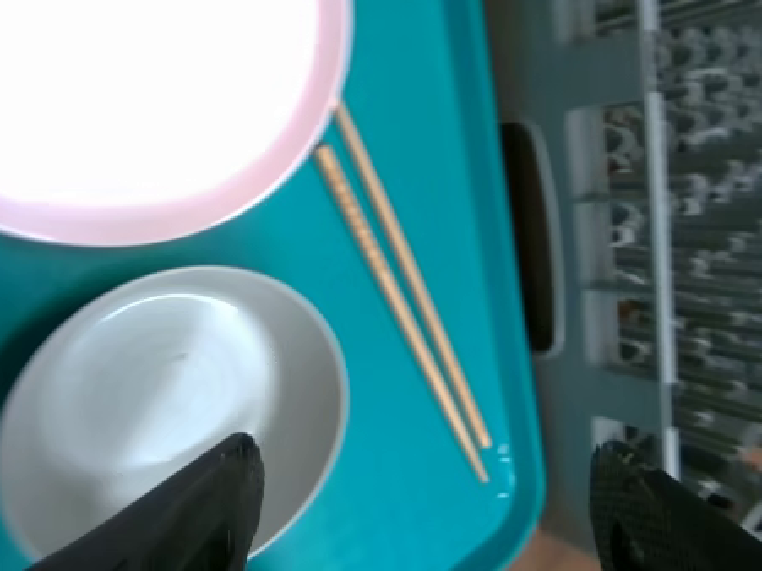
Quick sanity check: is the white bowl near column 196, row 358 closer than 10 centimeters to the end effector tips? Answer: no
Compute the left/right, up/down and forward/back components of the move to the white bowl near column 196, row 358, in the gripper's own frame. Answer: left: 9.9 centimeters, then down: 6.5 centimeters, then forward: 12.2 centimeters
